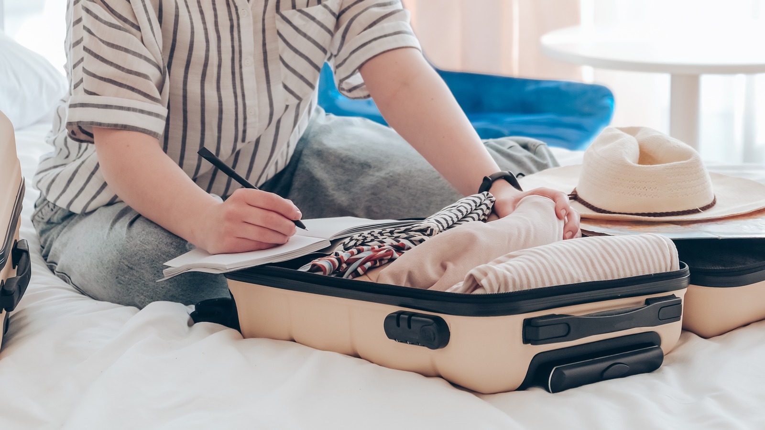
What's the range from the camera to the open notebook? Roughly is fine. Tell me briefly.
The open notebook sits about 1033 millimetres away.
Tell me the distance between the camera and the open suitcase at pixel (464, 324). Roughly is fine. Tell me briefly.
Around 922 millimetres.
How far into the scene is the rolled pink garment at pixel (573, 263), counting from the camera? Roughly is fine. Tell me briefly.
Around 955 millimetres.
